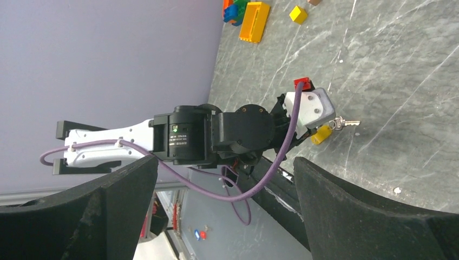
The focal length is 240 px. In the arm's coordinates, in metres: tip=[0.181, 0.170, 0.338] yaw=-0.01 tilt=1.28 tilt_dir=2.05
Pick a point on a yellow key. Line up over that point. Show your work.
Yellow key: at (322, 132)
Spot straight below the gripper: (428, 160)
Error right in the image ≈ -0.163 m
Error up in the image ≈ 0.054 m
Image right, in the arm's axes = (cos(yaw), sin(yaw)) = (cos(-0.01), sin(-0.01)) = (1.000, -0.010)
Image up, in the arm's axes = (-sin(yaw), cos(yaw)) = (0.010, 1.000)
Move = error right × image right + error up × image up = -0.163 × (1.000, -0.010) + 0.054 × (0.010, 1.000) = (-0.162, 0.056) m
New position = tip + move = (0.181, 0.170) + (-0.162, 0.056) = (0.019, 0.226) m
Distance to move = √((-0.162)² + 0.056²) = 0.171 m
Lined up before moving (within 0.02 m)? 0.171 ≥ 0.02, so no
